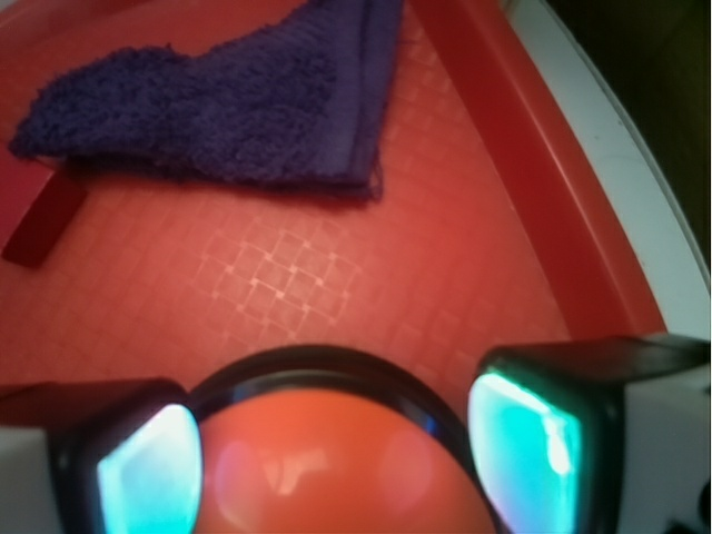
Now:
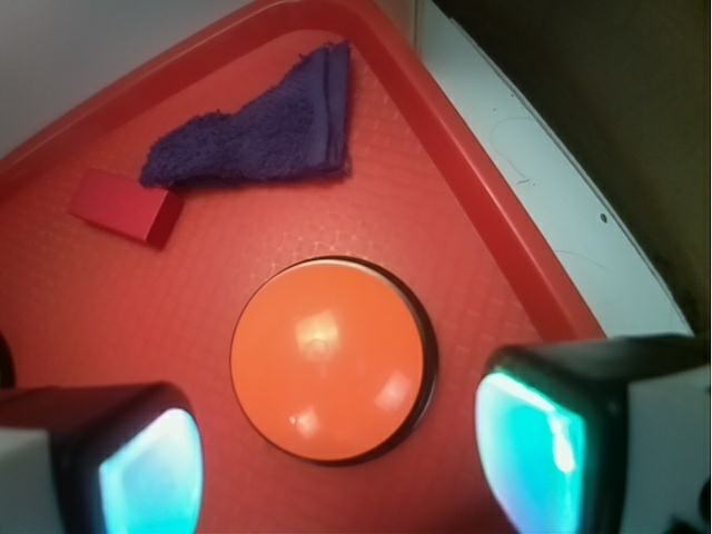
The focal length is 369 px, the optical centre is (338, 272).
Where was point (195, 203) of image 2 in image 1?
[105, 197]
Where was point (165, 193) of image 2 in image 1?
[50, 173]
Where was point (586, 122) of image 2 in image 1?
[710, 187]
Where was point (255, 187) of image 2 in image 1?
[213, 189]
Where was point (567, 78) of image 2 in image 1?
[696, 120]
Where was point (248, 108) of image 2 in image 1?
[221, 51]
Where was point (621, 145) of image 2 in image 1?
out of view
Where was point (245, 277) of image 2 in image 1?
[174, 348]
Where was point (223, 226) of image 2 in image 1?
[146, 248]
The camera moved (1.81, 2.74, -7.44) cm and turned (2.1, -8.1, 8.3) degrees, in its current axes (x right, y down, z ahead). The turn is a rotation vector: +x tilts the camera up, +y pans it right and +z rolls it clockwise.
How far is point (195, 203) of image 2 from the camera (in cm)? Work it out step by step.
In image 1: (105, 197)
Lens distortion: too large to triangulate
Estimated depth ≈ 19.4 cm
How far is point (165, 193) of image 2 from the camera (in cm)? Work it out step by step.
In image 1: (50, 173)
Lens distortion: too large to triangulate
Estimated depth ≈ 18.2 cm
